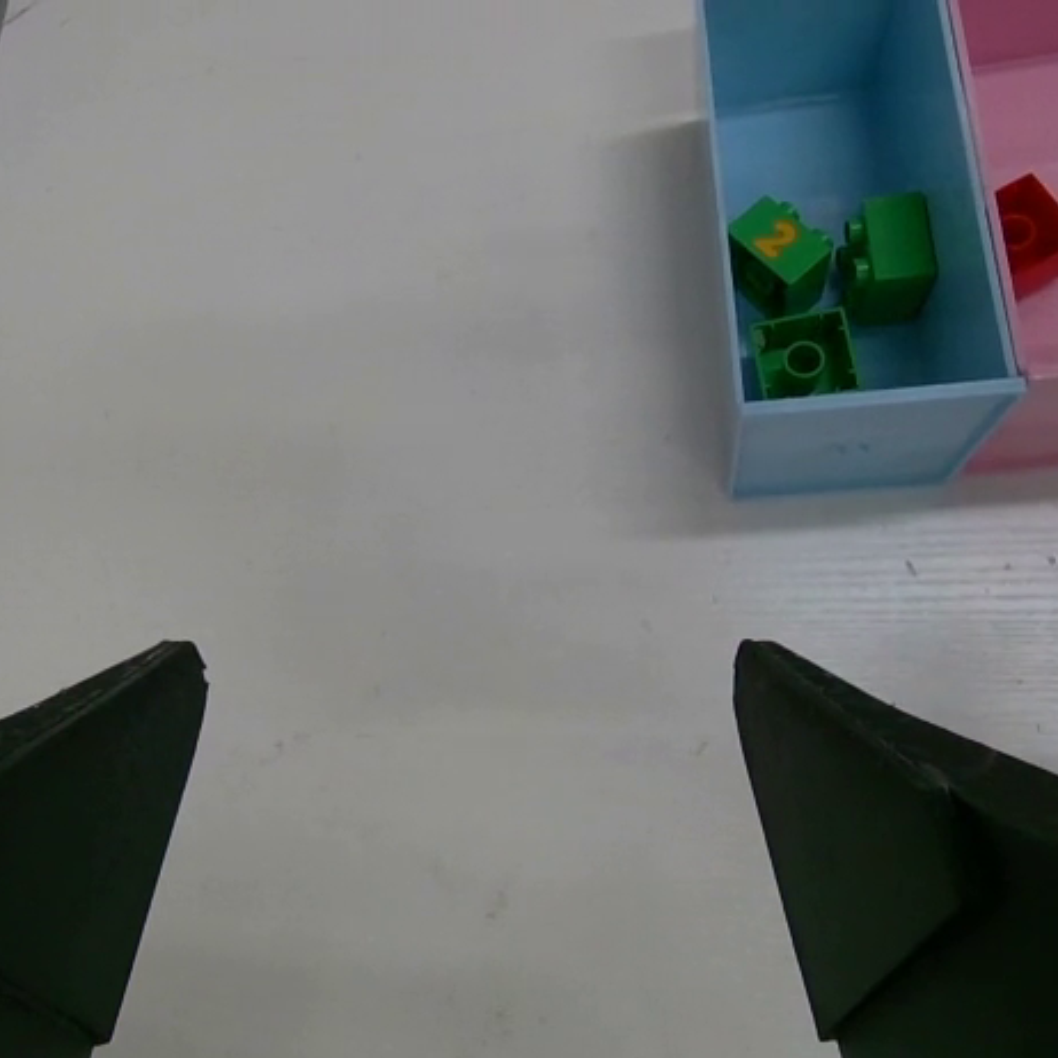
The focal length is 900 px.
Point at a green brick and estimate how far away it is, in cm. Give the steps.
Pixel: (782, 257)
Edges: (739, 218), (818, 297)
Apparent span = sqrt((818 - 739)^2 + (297 - 218)^2) = 112 px
Physical span: about 4.0 cm
Depth = focal length * physical span / apparent span = 900 * 4.0 / 112 = 32.1 cm
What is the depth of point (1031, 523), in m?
0.295
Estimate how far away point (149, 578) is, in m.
0.356
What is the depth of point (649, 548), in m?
0.319
